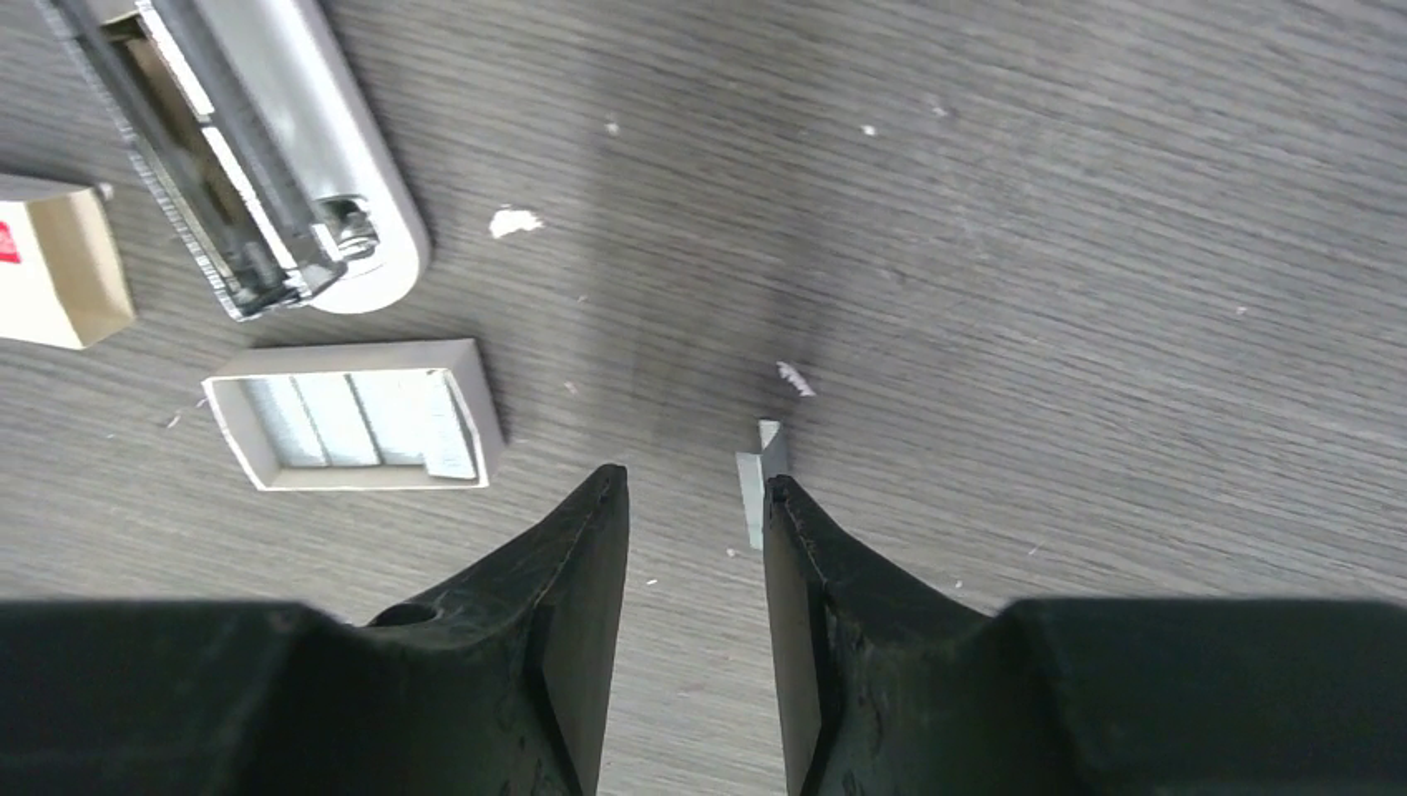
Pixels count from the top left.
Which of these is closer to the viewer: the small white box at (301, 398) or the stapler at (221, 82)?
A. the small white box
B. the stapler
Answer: B. the stapler
